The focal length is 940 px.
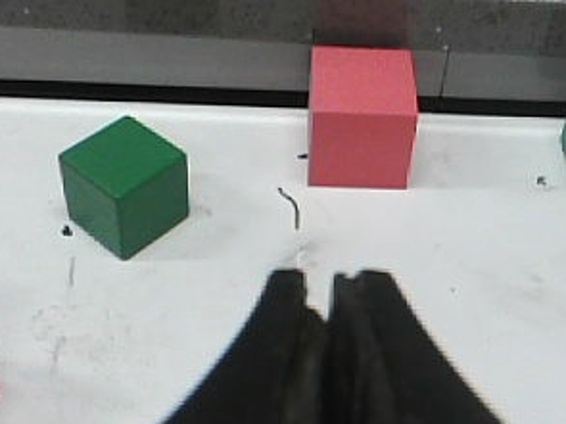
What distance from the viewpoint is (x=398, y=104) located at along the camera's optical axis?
520mm

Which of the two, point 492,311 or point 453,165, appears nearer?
point 492,311

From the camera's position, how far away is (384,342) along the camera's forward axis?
101 mm

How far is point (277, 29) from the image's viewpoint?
0.56 meters

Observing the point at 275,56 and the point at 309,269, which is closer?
the point at 309,269

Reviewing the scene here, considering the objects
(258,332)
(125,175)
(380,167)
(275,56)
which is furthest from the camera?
(275,56)

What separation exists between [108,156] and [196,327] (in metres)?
0.10

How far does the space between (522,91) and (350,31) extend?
12.6cm

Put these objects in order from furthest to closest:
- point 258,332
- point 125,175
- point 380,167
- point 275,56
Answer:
point 275,56
point 380,167
point 125,175
point 258,332

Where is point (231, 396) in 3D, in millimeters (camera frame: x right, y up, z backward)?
(-5, -17, -89)

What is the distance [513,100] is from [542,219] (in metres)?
0.10

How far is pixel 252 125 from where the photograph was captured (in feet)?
1.95

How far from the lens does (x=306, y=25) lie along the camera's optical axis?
55.8 centimetres

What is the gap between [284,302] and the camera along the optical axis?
113mm

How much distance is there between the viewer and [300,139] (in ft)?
1.93

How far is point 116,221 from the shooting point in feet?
1.62

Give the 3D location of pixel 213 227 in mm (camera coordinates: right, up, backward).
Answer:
(-39, -8, -534)

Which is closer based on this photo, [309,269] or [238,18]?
[309,269]

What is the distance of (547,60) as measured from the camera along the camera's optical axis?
1.893 ft

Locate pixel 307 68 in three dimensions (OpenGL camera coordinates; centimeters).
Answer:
(1.6, 9.1, -59.0)

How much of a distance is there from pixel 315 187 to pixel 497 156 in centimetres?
11.9

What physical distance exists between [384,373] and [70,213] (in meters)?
0.46

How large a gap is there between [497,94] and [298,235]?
0.17 m
